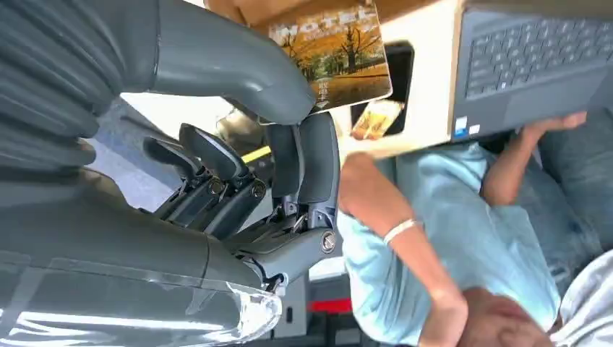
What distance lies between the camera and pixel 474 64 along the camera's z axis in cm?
40.9

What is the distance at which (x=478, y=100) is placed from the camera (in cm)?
46.0

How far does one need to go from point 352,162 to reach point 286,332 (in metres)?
0.608

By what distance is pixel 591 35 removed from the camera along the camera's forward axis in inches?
15.31

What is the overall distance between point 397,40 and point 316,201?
1.060ft

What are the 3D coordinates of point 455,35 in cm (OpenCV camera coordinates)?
(18.3, -17.3, 38.2)

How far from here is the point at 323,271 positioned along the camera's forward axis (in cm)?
347.5

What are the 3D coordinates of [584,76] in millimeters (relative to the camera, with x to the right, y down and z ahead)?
(394, -141, 439)

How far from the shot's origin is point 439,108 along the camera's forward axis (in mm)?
488

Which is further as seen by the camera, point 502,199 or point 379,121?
point 502,199

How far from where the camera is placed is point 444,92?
0.460m

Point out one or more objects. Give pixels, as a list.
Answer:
- card (335,54)
- black phone (394,71)

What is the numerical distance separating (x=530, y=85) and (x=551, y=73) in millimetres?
28

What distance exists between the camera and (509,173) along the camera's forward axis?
2.155ft

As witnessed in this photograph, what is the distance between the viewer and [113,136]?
157.0 cm

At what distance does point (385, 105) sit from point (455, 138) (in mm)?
167

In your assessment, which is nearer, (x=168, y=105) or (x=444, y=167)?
(x=168, y=105)
